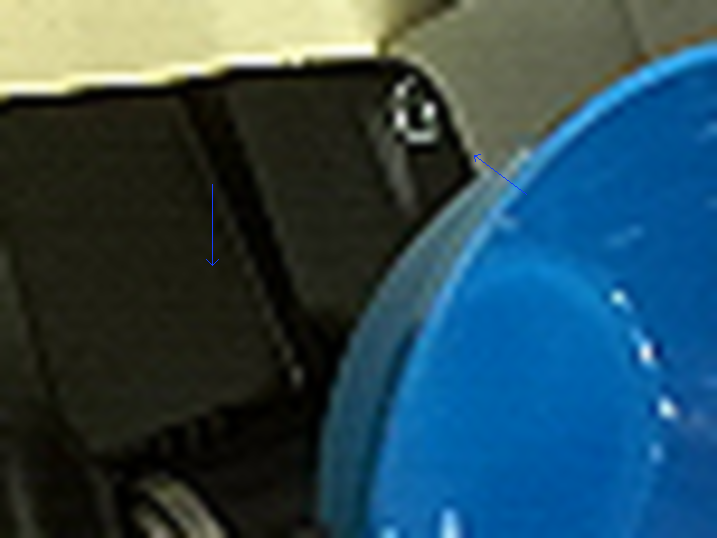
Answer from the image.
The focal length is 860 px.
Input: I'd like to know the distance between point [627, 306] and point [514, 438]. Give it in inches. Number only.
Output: 1.7
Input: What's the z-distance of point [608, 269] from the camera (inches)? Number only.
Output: 8.6
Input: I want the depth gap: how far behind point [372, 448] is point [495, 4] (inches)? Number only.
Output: 31.7
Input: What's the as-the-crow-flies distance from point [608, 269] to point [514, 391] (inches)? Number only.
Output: 1.5
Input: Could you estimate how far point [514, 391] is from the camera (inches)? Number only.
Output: 8.2
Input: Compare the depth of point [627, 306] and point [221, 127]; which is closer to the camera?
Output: point [627, 306]
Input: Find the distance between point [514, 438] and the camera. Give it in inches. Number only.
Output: 8.2
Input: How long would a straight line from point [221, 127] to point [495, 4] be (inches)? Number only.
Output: 18.2
